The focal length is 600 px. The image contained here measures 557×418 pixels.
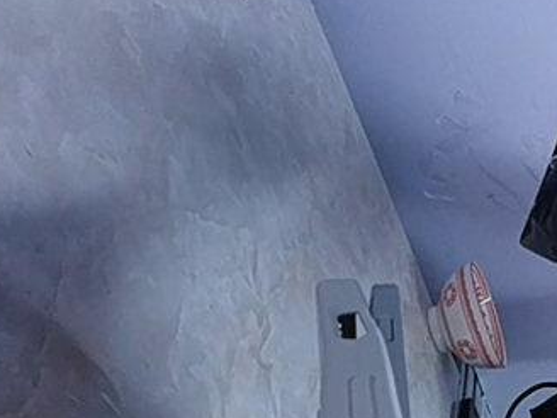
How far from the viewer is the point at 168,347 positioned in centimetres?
21.0

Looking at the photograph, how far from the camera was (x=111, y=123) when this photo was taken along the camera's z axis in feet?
0.744

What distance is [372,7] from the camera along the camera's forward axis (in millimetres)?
671

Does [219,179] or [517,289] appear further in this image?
[517,289]

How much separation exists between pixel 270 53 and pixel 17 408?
13.39 inches

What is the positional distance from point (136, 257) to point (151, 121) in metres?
0.068

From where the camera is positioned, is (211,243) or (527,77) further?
(527,77)

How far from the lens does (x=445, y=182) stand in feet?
2.232

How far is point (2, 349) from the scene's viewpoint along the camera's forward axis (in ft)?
0.476

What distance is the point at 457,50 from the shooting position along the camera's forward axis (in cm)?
64.8

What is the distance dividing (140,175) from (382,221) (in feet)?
1.168

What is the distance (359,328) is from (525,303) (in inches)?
24.70

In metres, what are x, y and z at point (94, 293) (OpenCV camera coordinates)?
(-0.060, 0.026, 0.186)

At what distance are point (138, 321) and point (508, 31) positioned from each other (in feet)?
1.886

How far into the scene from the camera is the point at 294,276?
33.0 cm

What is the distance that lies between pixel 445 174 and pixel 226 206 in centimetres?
44.8

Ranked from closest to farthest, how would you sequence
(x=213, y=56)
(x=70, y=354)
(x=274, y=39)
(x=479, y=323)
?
(x=70, y=354) → (x=213, y=56) → (x=274, y=39) → (x=479, y=323)

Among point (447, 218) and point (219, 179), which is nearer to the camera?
point (219, 179)

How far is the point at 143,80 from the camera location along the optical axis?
259 mm

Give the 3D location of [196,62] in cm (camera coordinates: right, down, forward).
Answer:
(-4.5, -7.8, 31.3)

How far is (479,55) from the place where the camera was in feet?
2.103

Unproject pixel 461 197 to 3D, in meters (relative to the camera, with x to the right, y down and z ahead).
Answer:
(0.212, -0.014, 0.677)

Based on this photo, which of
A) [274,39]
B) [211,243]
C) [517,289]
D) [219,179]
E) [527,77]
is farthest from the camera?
[517,289]
